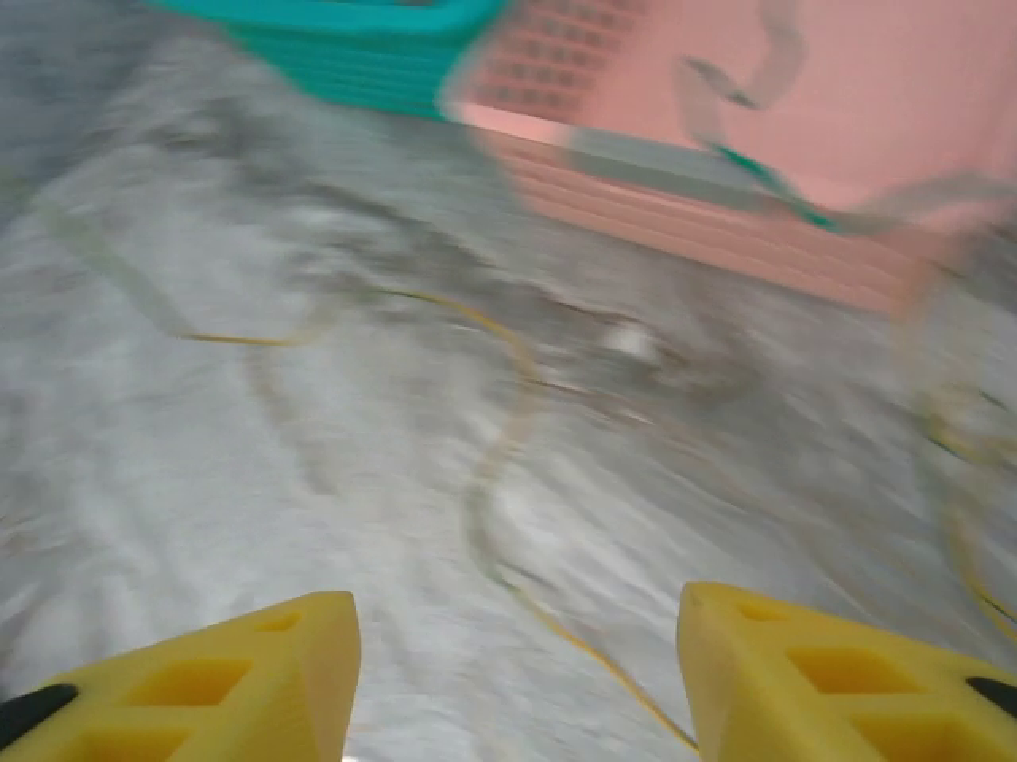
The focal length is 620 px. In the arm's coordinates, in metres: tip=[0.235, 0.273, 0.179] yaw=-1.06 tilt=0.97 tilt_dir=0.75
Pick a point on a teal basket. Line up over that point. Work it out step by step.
Teal basket: at (375, 54)
Where the gripper would land: (659, 669)
Gap right in the picture ≈ -0.096 m
Gap up in the picture ≈ 0.287 m
Picture right, in the arm's axes = (cos(yaw), sin(yaw)) = (cos(-1.06), sin(-1.06)) = (0.489, -0.872)
Picture up, in the arm's axes = (-sin(yaw), cos(yaw)) = (0.872, 0.489)
Move = gap right × picture right + gap up × picture up = -0.096 × (0.489, -0.872) + 0.287 × (0.872, 0.489) = (0.203, 0.224) m
Target = tip + move = (0.235, 0.273) + (0.203, 0.224) = (0.438, 0.497) m
Distance to move = √(0.203² + 0.224²) = 0.302 m
Lined up already (within 0.02 m)? 0.302 ≥ 0.02, so no
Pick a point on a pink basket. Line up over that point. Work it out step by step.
Pink basket: at (566, 67)
Where the gripper would land: (659, 669)
Gap right in the picture ≈ -0.006 m
Gap up in the picture ≈ 0.286 m
Picture right, in the arm's axes = (cos(yaw), sin(yaw)) = (cos(-1.06), sin(-1.06)) = (0.489, -0.872)
Picture up, in the arm's axes = (-sin(yaw), cos(yaw)) = (0.872, 0.489)
Move = gap right × picture right + gap up × picture up = -0.006 × (0.489, -0.872) + 0.286 × (0.872, 0.489) = (0.246, 0.145) m
Target = tip + move = (0.235, 0.273) + (0.246, 0.145) = (0.481, 0.418) m
Distance to move = √(0.246² + 0.145²) = 0.286 m
Lined up already (within 0.02 m)? 0.286 ≥ 0.02, so no
